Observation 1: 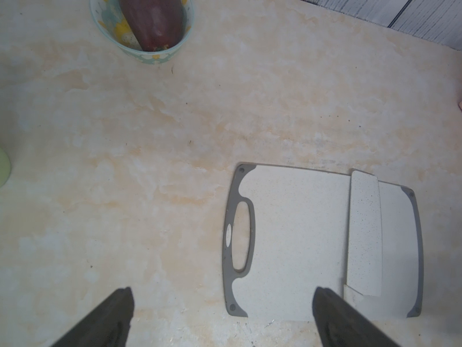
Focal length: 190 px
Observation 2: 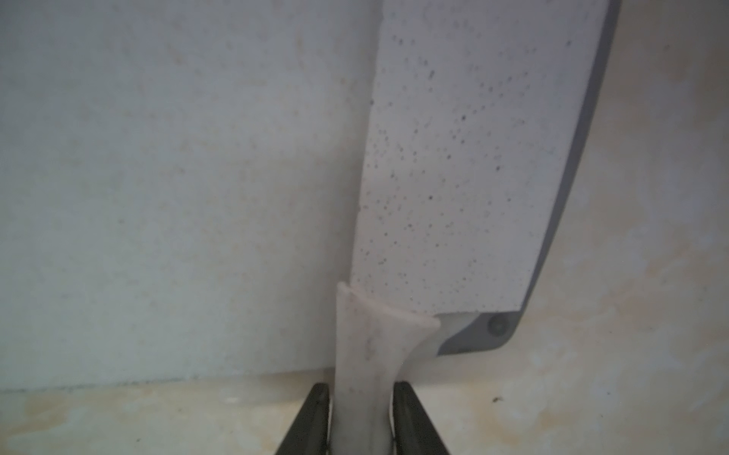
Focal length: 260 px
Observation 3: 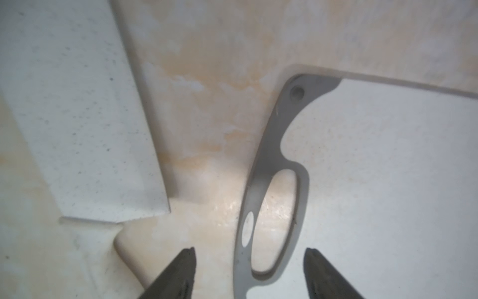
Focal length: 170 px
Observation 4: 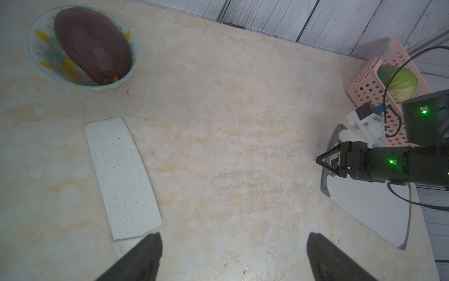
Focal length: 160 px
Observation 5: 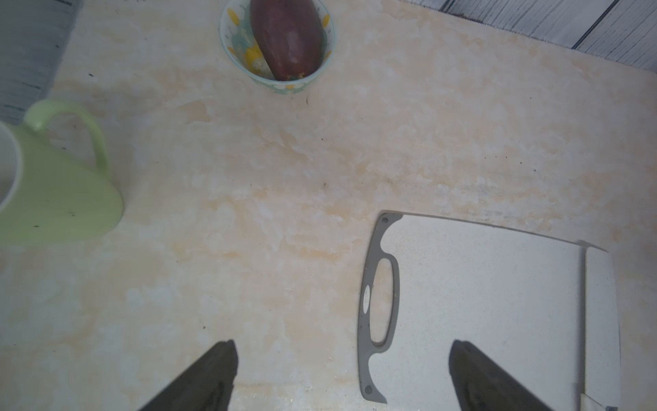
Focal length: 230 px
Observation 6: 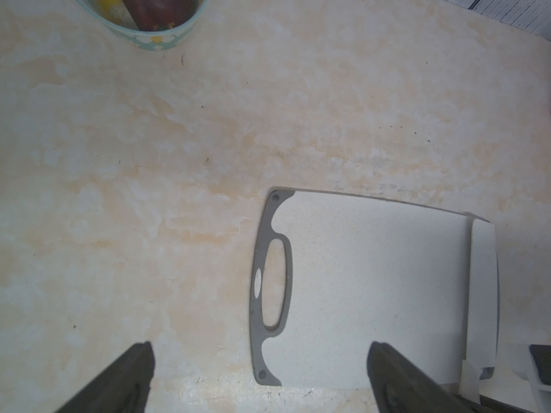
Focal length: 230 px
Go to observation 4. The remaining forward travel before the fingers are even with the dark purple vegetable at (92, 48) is 16.6 cm.
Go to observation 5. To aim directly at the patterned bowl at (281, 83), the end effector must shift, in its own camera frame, up.
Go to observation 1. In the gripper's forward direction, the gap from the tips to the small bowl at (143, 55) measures 21.4 cm.
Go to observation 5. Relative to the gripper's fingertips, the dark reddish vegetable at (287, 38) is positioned 4.5 cm to the left, 12.9 cm up and 21.0 cm forward.
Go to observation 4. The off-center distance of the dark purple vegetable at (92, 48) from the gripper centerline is 17.1 cm to the left.
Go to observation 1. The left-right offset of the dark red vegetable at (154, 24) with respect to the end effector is 7.1 cm to the left.
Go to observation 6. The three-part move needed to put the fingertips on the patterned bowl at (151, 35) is 8.5 cm to the left, 12.6 cm up and 17.7 cm forward.
